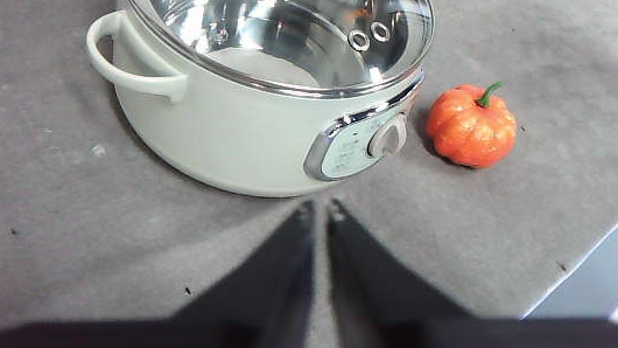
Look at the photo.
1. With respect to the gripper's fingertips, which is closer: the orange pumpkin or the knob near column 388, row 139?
the knob
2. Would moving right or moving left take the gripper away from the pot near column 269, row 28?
right
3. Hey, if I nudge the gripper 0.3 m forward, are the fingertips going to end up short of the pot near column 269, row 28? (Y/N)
Y
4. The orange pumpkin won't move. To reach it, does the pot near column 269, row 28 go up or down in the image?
down
